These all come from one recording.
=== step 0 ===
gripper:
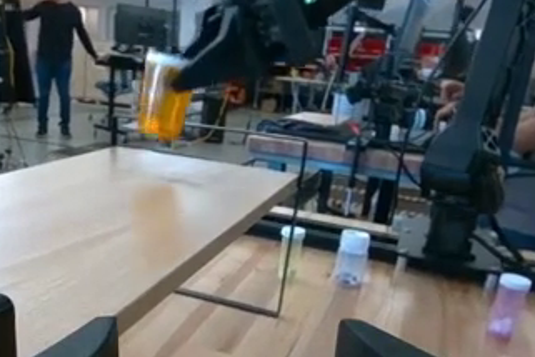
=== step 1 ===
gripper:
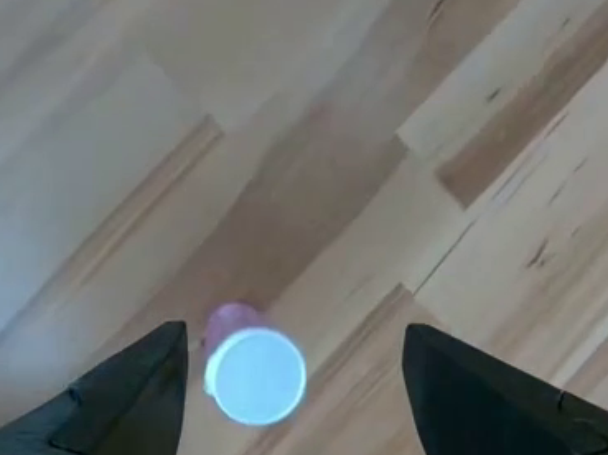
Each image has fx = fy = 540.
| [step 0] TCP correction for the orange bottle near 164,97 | left 33 mm, up 21 mm |
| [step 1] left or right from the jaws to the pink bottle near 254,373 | left |
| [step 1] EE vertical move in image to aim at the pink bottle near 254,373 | down |
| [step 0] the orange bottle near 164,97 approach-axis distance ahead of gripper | 390 mm |
